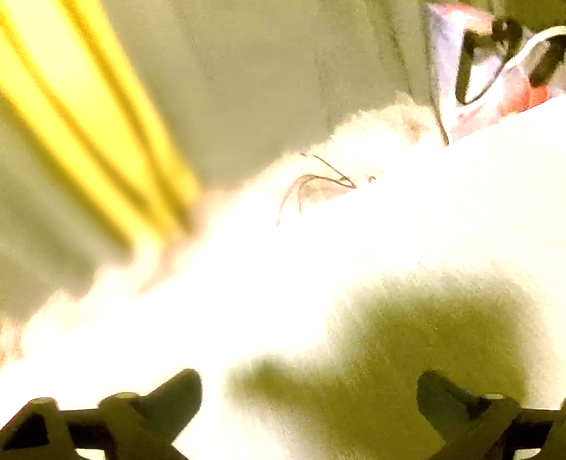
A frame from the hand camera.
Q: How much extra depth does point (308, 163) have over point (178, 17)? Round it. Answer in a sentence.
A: Relative to point (178, 17), point (308, 163) is further back by 34 cm.
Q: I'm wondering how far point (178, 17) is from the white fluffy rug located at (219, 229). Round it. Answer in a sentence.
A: Going straight from the white fluffy rug located at (219, 229) to point (178, 17) covers 50 cm.
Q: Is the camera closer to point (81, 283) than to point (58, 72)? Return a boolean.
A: false
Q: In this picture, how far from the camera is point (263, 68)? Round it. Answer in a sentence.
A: Relative to the camera, point (263, 68) sits at a depth of 74 cm.
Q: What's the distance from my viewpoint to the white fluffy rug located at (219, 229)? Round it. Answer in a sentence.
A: The camera sees the white fluffy rug located at (219, 229) at a depth of 91 cm.
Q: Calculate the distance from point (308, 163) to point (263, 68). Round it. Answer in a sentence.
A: The real-world distance between point (308, 163) and point (263, 68) is approximately 29 cm.
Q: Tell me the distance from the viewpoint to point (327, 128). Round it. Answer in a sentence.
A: Point (327, 128) lies at roughly 91 cm from the camera.
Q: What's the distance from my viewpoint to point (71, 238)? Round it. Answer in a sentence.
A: The distance between the camera and point (71, 238) comes out to 82 cm.
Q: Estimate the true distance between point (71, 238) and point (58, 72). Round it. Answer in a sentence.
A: Taking depth into account, point (71, 238) and point (58, 72) are 41 cm apart.
